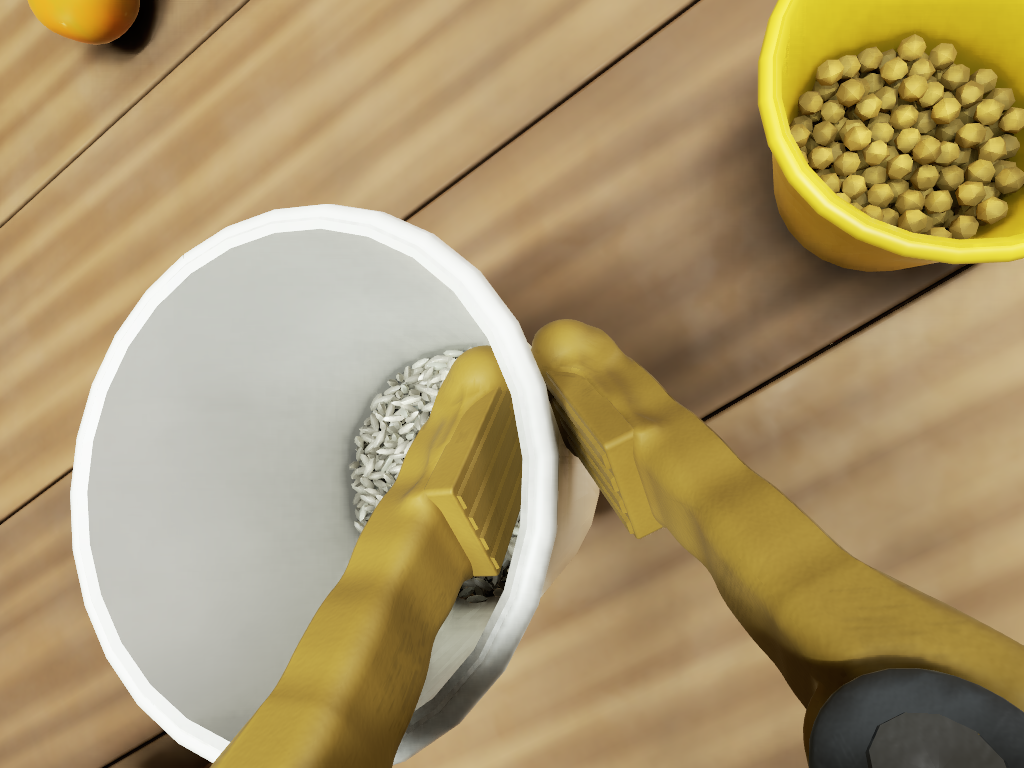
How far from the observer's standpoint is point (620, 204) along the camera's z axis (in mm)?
269

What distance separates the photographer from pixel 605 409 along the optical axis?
0.10m

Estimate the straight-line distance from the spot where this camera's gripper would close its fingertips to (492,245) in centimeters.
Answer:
16.2

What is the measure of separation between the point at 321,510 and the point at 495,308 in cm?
12.0

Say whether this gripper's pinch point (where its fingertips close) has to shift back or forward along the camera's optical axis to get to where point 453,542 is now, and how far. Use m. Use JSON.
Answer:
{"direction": "back", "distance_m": 0.032}

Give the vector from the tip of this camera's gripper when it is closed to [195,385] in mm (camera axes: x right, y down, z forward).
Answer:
(-84, 0, 17)

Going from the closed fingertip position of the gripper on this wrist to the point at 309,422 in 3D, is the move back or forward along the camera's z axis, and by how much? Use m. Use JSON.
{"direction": "forward", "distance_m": 0.058}

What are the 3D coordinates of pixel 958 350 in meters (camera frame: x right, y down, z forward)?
(0.168, -0.013, 0.233)

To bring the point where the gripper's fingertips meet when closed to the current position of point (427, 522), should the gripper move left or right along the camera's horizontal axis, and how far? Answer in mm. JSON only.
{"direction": "left", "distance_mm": 19}

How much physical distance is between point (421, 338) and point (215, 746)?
11.9cm

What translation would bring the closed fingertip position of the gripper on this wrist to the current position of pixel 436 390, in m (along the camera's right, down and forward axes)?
(-0.031, 0.002, 0.072)

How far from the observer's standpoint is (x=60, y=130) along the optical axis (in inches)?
14.06

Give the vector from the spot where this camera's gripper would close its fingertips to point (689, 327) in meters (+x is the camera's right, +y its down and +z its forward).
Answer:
(0.069, -0.024, 0.124)

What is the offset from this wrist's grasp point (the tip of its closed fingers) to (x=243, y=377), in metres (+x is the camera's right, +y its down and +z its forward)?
(-0.077, -0.002, 0.029)

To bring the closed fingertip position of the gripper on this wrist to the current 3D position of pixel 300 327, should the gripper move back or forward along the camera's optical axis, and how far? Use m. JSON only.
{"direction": "forward", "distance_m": 0.030}

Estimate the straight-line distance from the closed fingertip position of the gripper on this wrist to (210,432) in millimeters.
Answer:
88

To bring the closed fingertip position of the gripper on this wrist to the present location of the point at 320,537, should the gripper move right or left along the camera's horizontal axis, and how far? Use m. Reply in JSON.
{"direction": "left", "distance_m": 0.065}

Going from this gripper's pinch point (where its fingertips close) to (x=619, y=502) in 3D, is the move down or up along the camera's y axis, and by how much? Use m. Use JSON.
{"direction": "down", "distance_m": 0.019}

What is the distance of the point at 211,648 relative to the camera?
5.41 inches

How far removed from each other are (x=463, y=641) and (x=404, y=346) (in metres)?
0.09
